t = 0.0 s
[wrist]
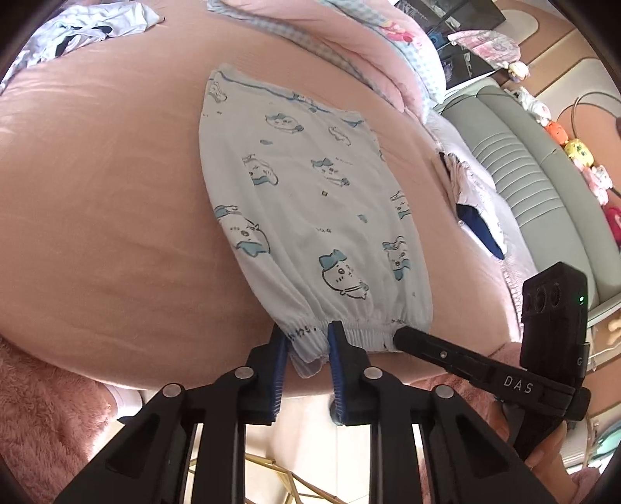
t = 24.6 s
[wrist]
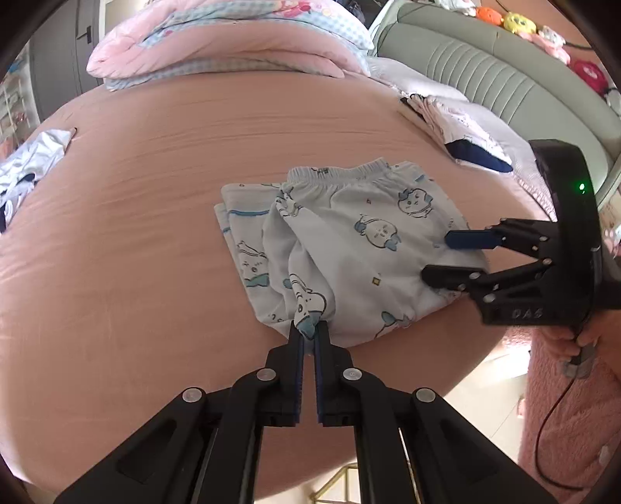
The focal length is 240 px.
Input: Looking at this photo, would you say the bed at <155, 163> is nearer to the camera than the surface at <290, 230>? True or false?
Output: false
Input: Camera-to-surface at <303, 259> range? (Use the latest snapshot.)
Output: 14.9 cm
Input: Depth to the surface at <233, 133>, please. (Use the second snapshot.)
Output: 29.4 cm
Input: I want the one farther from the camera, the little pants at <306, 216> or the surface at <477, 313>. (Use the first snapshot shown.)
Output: the surface at <477, 313>
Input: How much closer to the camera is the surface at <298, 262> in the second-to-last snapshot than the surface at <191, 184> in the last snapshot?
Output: 7.7 cm
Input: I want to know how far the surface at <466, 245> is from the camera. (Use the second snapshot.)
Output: 19.2 cm
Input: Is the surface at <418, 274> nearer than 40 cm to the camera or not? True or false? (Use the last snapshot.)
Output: true
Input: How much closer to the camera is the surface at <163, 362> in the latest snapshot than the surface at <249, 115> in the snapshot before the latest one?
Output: 8.3 cm
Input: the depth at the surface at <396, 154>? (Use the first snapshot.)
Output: 39.2 cm
